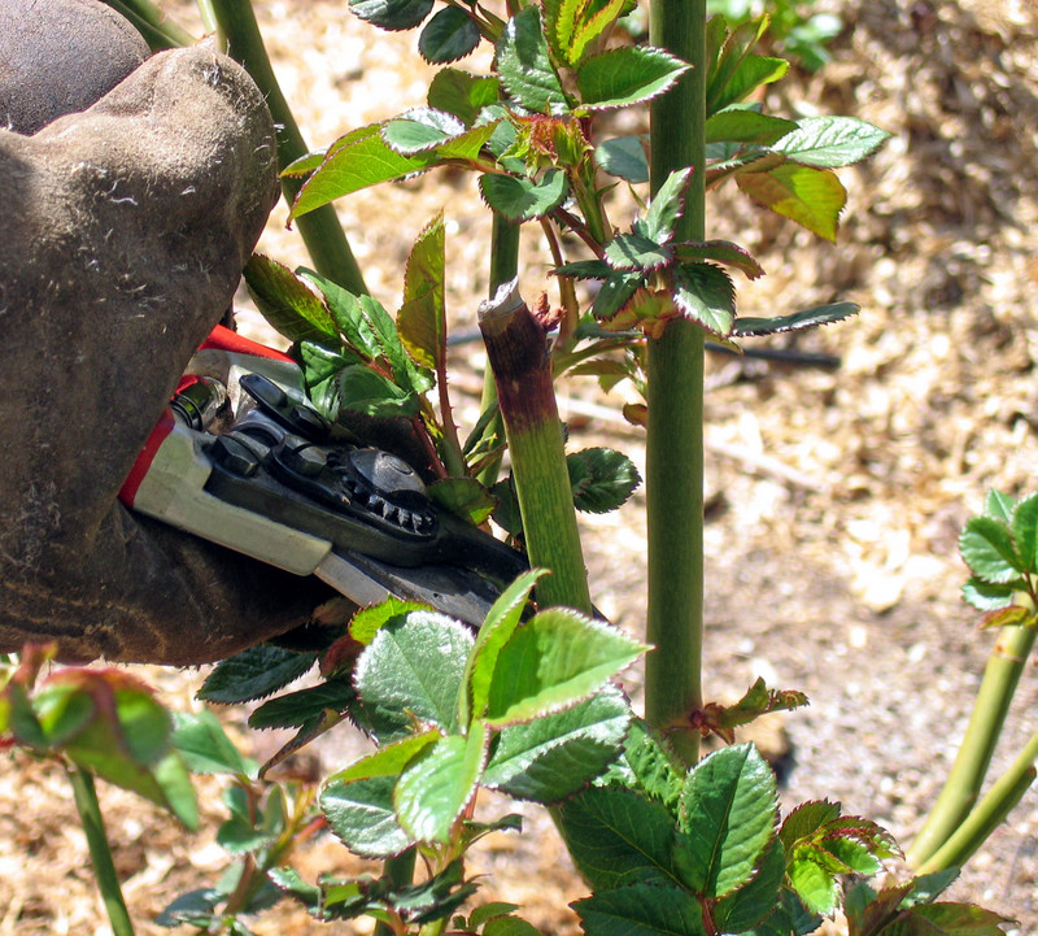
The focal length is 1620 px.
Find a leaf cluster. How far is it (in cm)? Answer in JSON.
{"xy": [427, 735], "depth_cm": 31.9}
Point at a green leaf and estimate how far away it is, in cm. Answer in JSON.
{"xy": [554, 665], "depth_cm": 31.1}
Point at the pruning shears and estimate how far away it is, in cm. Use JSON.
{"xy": [306, 490], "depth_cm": 44.0}
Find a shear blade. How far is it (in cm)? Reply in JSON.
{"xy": [410, 584], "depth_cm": 43.9}
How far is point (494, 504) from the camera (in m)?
0.431
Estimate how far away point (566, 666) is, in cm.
30.9
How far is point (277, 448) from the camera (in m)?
0.440
